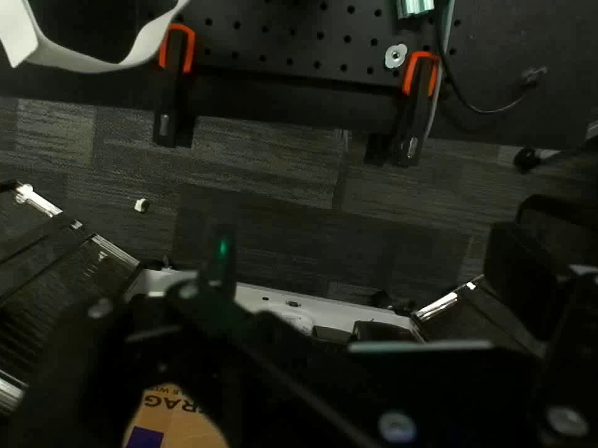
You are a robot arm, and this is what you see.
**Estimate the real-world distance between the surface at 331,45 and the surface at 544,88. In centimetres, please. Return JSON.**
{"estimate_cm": 19.6}

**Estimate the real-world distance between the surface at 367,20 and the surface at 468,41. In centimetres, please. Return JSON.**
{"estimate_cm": 9.1}

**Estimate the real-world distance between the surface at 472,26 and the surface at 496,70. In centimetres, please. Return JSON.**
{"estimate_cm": 4.4}

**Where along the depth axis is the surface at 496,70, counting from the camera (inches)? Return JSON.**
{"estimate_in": 15.7}

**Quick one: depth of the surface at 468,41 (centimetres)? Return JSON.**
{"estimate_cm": 39.2}

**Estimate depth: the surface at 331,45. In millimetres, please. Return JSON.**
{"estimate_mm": 380}

